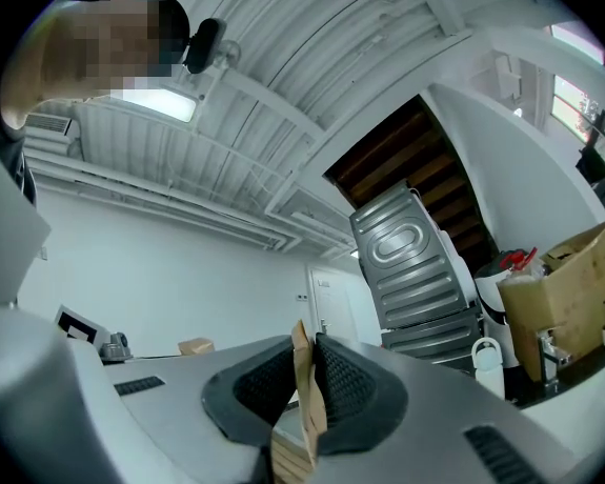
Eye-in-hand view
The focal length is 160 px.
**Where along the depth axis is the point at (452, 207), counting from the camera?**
Somewhere near 142 cm.

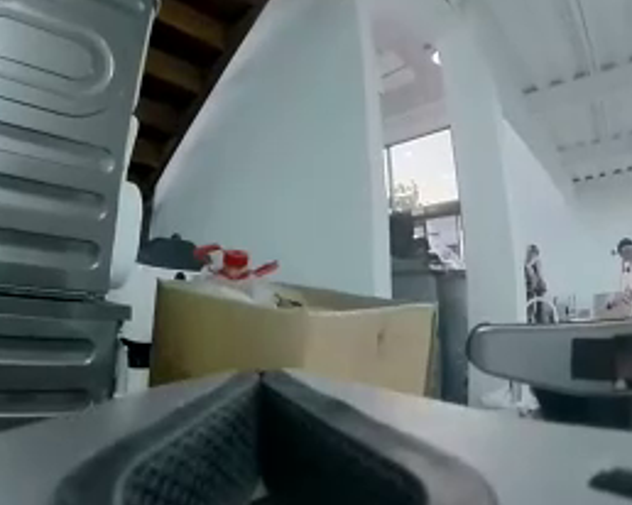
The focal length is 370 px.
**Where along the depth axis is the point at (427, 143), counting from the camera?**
Somewhere near 404 cm.

